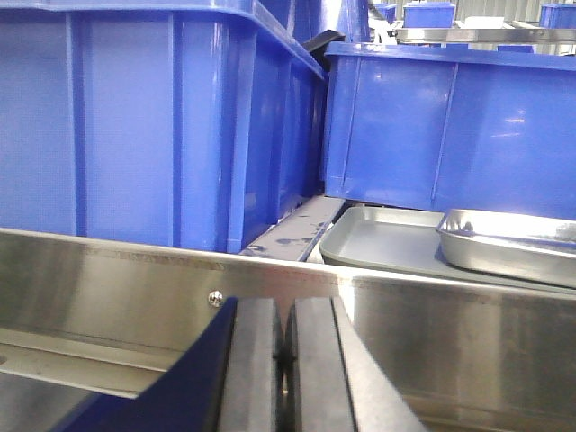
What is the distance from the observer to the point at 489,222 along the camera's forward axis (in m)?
0.446

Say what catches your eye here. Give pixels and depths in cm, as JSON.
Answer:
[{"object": "shiny tray", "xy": [507, 246], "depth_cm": 31.9}]

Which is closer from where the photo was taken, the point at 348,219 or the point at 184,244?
the point at 184,244

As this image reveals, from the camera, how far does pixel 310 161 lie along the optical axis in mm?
571

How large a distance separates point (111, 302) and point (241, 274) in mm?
85

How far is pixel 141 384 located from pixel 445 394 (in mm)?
172

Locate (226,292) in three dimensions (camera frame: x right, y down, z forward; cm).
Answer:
(-2.9, 5.6, 26.2)

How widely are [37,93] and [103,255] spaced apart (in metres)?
0.128

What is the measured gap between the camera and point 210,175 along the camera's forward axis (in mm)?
299

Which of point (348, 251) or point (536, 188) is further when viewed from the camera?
point (536, 188)

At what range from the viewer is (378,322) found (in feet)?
0.797

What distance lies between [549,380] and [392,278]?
3.51 inches

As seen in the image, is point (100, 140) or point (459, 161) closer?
point (100, 140)

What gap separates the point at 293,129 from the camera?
48.1 cm

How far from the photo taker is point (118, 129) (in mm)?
301

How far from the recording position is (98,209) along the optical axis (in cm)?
31.9

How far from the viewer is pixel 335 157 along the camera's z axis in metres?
0.533

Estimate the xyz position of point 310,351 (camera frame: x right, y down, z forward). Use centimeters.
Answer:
(0.7, 3.0, 8.7)
